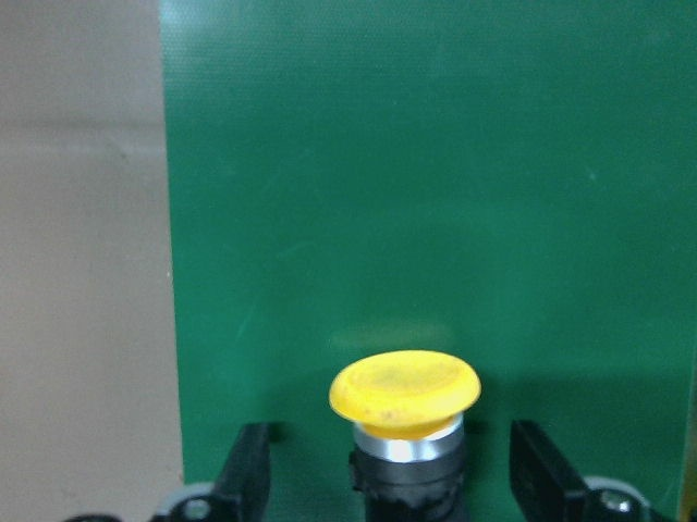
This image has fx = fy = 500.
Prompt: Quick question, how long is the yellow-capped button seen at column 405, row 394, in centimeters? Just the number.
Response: 3.8

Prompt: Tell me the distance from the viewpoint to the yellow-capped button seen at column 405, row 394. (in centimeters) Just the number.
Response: 12.5

